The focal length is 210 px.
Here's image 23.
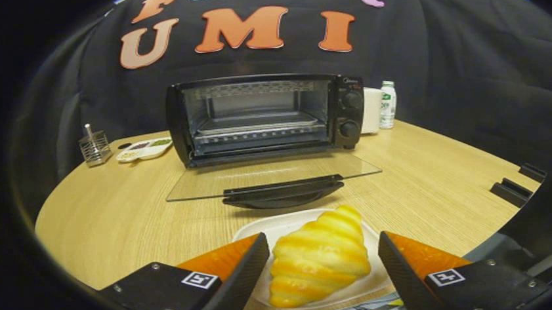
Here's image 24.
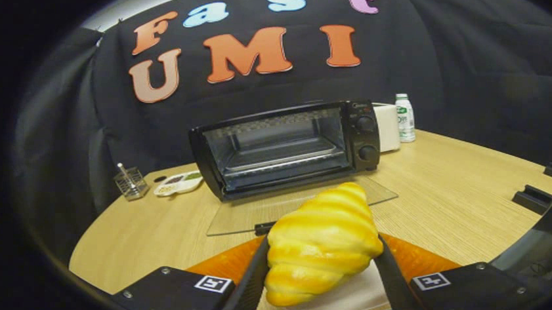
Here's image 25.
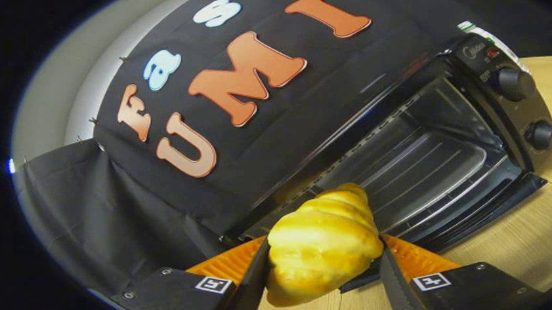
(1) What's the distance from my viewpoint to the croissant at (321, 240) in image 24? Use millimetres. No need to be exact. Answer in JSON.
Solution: {"result_mm": 103}
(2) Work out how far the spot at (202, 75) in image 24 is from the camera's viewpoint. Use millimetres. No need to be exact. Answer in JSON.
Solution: {"result_mm": 891}
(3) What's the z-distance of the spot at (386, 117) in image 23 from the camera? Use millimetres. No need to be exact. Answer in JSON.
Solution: {"result_mm": 612}
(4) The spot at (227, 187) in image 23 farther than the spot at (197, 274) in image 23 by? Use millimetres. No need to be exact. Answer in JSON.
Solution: {"result_mm": 259}
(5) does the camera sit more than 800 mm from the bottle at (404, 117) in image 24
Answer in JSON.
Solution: {"result": false}
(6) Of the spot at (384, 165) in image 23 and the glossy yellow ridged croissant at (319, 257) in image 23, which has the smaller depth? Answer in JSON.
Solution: {"result": "glossy yellow ridged croissant at (319, 257) in image 23"}
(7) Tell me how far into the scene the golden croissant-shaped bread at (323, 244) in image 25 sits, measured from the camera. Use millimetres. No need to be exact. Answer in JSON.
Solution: {"result_mm": 104}
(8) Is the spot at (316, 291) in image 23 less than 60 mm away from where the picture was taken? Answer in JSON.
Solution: {"result": false}
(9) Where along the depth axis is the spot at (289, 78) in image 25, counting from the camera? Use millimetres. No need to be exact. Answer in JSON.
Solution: {"result_mm": 694}
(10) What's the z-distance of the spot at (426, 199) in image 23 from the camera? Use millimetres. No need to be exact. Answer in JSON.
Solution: {"result_mm": 254}
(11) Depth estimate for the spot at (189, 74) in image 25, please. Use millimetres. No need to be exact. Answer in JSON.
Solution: {"result_mm": 781}
